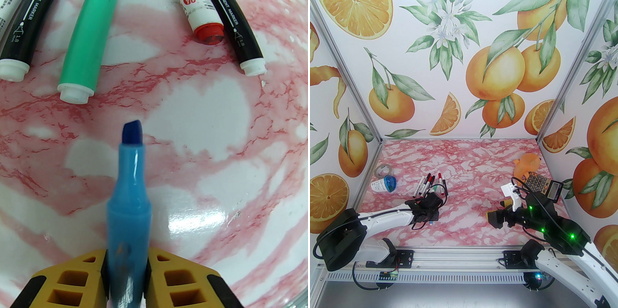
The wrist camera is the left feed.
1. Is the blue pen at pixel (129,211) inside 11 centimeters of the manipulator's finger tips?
yes
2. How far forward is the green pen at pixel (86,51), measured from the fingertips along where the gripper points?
~2.0 centimeters
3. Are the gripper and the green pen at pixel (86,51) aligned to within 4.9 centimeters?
no
